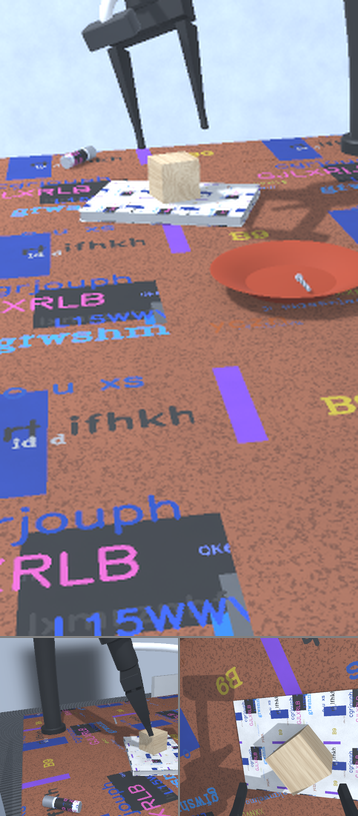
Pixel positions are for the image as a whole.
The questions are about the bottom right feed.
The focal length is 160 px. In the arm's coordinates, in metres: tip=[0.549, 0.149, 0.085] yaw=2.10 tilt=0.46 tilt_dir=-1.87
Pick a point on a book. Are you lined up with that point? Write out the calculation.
Book: pixel (340, 728)
Spot straight below the gripper: (298, 775)
Offset right in the picture ≈ 0.036 m
Offset up in the picture ≈ 0.040 m
Picture right, in the arm's axes = (cos(yaw), sin(yaw)) = (cos(2.10), sin(2.10)) = (-0.505, 0.863)
Picture up, in the arm's axes = (-sin(yaw), cos(yaw)) = (-0.863, -0.505)
Move = offset right × picture right + offset up × picture up = 0.036 × (-0.505, 0.863) + 0.040 × (-0.863, -0.505) = (-0.053, 0.011) m
New position = tip + move = (0.549, 0.149) + (-0.053, 0.011) = (0.496, 0.160) m
Length of the move = √((-0.053)² + 0.011²) = 0.054 m
Lined up (within 0.02 m)? 0.054 ≥ 0.02, so no
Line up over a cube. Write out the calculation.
Cube: pixel (301, 761)
Spot straight below the gripper: (298, 775)
Offset right in the picture ≈ 0.002 m
Offset up in the picture ≈ 0.016 m
Picture right, in the arm's axes = (cos(yaw), sin(yaw)) = (cos(2.10), sin(2.10)) = (-0.505, 0.863)
Picture up, in the arm's axes = (-sin(yaw), cos(yaw)) = (-0.863, -0.505)
Move = offset right × picture right + offset up × picture up = 0.002 × (-0.505, 0.863) + 0.016 × (-0.863, -0.505) = (-0.015, -0.006) m
New position = tip + move = (0.549, 0.149) + (-0.015, -0.006) = (0.534, 0.143) m
Length of the move = √((-0.015)² + (-0.006)²) = 0.016 m
Lined up before moving (within 0.02 m)? 0.016 < 0.02, so yes
